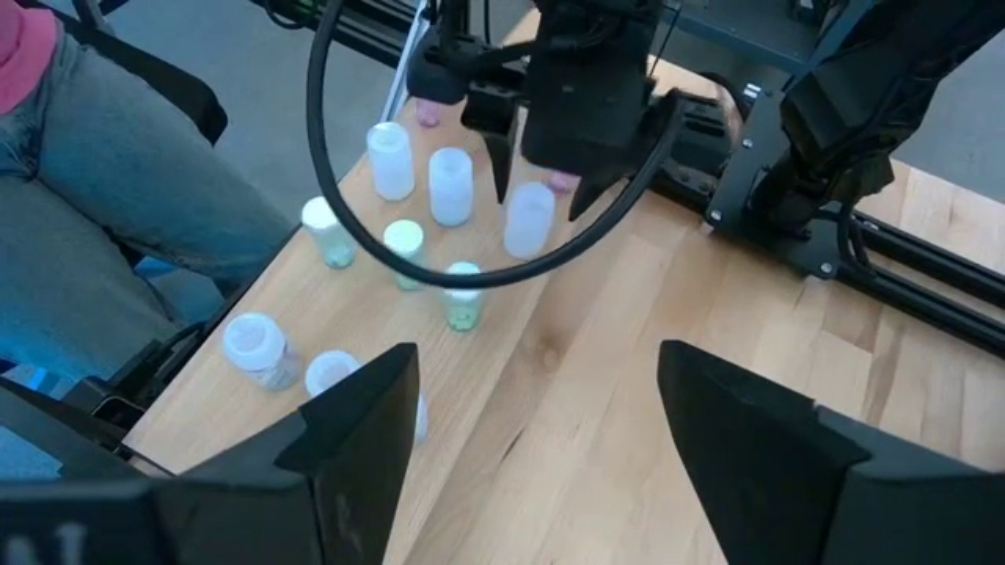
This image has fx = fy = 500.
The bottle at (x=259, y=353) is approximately 1.3 inches in width.
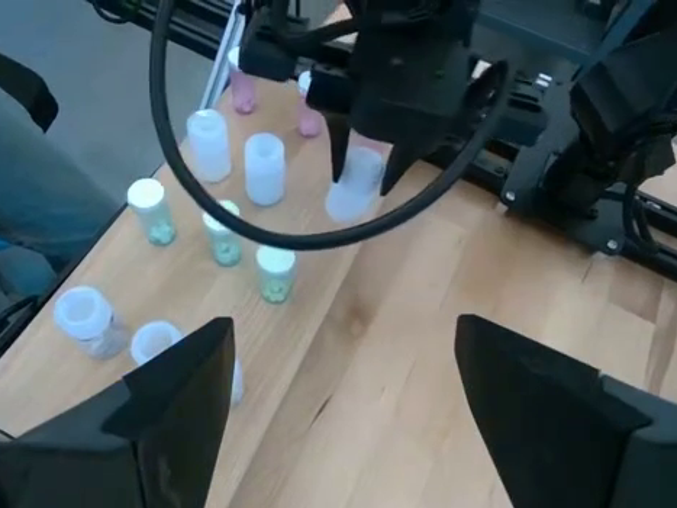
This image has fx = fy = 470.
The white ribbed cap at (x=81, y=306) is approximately 1.5 inches in width.
